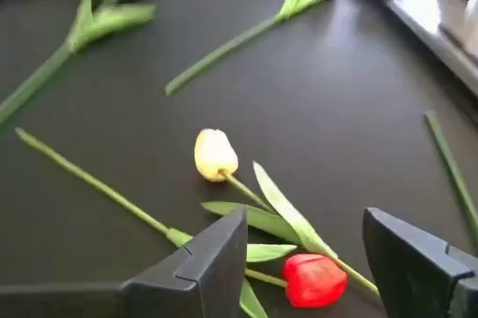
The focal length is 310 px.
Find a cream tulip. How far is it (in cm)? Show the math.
Position in the image: (216, 158)
Edge pixels: (216, 130), (216, 181)
Span in the image = 181 − 130 = 51 px
Actual span ≈ 4.5 cm
Distance from the camera = focal length × actual span / span in the image = 310 × 4.5 / 51 = 27.4 cm
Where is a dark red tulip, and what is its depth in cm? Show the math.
Position in the image: (313, 276)
Edge pixels: (286, 281), (346, 281)
Span in the image = 346 − 286 = 60 px
Actual span ≈ 4.2 cm
Distance from the camera = focal length × actual span / span in the image = 310 × 4.2 / 60 = 21.7 cm
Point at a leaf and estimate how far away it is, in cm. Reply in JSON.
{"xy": [262, 220], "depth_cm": 24.6}
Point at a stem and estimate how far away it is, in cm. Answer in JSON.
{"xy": [266, 24], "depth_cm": 40.6}
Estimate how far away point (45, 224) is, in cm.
24.0
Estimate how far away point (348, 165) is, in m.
0.290
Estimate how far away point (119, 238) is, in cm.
23.8
